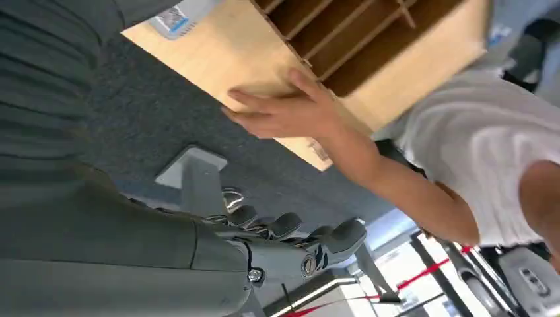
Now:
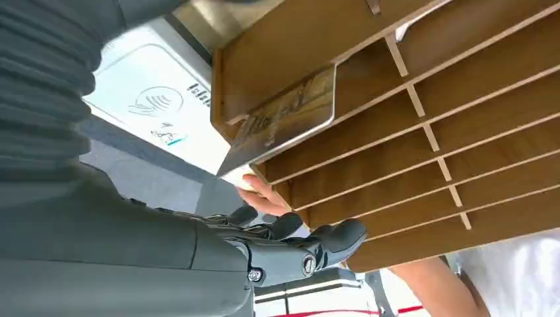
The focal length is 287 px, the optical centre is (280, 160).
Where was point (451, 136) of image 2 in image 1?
out of view
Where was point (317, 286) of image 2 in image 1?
[316, 292]
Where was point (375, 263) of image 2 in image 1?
[356, 83]
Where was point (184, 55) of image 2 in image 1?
out of view
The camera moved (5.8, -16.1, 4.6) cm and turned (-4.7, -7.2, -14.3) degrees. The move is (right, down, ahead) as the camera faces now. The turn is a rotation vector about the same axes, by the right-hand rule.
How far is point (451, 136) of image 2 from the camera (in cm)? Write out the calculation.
Match in image 1: out of view, so can't triangulate
Estimated depth ≈ 16.3 cm
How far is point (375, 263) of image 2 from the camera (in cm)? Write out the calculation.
Match in image 1: (356, 83)
Lens distortion: small
With the camera's turn undone = (356, 83) rotated by (4.7, 7.2, 14.3) degrees = (419, 81)
Parallax in y = 81 - 263 = -182 px
Pixels from centre = 81 - 160 = -79 px
Depth = (focal length · move down - pixels from centre · move ahead) / parallax = (287 · (-16.1) - (-79) · 4.6) / (-182) = (-4620.7 - (-363.4)) / (-182) = -4257.3 / (-182) = 23.4 cm
